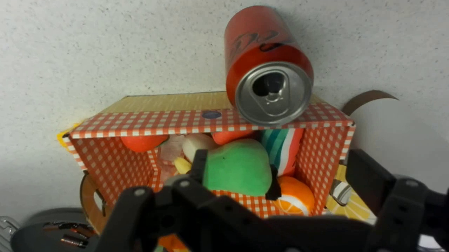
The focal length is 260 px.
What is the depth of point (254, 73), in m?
0.171
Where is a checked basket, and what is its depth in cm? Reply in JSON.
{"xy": [158, 123], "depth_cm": 24.0}
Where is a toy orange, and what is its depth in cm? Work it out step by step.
Position in the image: (296, 193)
Edges: (280, 193), (314, 200)
Span in the image = √((314 − 280)² + (200 − 193)²) = 35 px
Actual span ≈ 4.2 cm
Distance = focal length × actual span ÷ span in the image = 260 × 4.2 ÷ 35 = 31.2 cm
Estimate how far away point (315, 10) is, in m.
0.256
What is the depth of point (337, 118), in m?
0.228
